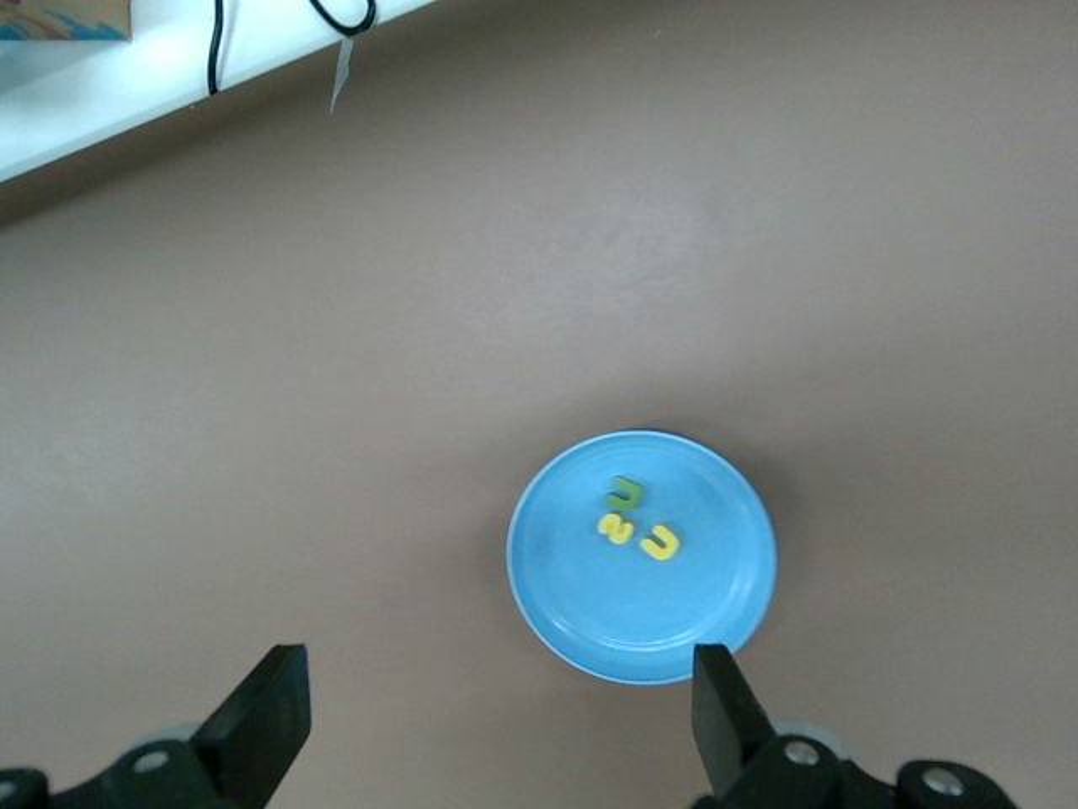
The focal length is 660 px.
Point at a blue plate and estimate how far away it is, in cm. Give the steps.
Location: (642, 555)
Endpoints: (507, 557), (775, 557)
Size in the image = 775 - 507 = 268 px
Physical size ≈ 19.7 cm
Depth = focal length · physical size / size in the image = 660 · 19.7 / 268 = 48.5 cm
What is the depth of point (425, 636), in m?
0.542
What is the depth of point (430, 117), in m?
0.486
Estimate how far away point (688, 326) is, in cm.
48.1
